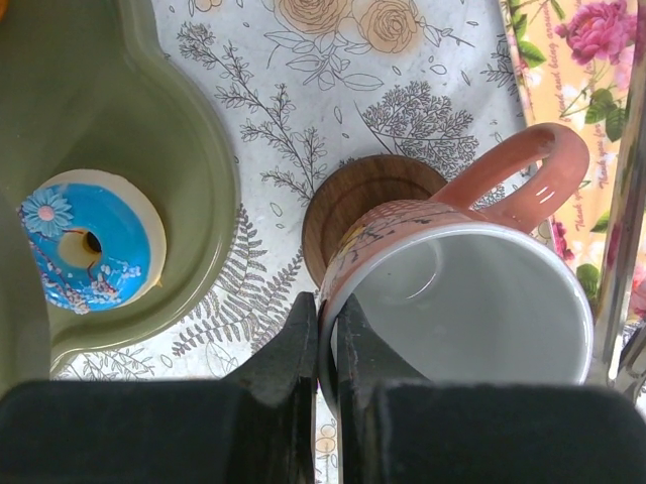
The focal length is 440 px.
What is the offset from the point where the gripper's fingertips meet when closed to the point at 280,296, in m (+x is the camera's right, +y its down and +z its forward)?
(-0.026, 0.011, 0.098)

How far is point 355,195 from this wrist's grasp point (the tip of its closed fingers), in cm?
9.2

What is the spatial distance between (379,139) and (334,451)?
0.646 feet

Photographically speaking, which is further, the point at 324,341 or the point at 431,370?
the point at 431,370

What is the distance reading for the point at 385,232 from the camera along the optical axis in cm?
12.6

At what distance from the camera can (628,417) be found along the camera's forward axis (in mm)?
31

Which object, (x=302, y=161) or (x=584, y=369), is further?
(x=302, y=161)

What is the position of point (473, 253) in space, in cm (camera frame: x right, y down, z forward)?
(5.8, 0.5, 16.7)

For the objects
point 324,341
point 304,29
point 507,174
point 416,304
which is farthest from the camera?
point 304,29

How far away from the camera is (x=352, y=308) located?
4.75 inches

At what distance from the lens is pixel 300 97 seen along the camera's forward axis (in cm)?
22.5

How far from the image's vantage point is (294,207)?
0.237m

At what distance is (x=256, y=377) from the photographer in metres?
0.076

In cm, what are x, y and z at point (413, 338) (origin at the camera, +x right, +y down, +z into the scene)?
(3.8, 4.1, 18.2)

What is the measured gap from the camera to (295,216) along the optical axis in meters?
0.238

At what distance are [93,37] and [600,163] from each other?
26.8cm

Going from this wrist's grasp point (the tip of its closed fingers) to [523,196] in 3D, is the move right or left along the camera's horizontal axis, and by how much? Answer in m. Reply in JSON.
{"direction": "right", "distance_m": 0.060}

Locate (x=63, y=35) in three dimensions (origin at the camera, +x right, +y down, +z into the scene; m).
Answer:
(-0.123, -0.098, 0.209)

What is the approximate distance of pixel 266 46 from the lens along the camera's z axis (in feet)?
0.717

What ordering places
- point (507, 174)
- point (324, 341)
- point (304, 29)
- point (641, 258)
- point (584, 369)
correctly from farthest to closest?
point (641, 258), point (304, 29), point (507, 174), point (584, 369), point (324, 341)

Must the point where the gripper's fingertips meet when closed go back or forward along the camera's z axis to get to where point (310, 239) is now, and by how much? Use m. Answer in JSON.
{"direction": "forward", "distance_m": 0.088}

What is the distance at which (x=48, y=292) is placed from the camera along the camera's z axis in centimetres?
20.5

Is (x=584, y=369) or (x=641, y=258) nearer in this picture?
(x=584, y=369)

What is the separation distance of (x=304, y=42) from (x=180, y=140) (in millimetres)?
79

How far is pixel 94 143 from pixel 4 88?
0.156 feet

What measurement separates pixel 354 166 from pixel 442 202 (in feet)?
0.279

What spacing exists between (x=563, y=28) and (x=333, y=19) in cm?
11.7
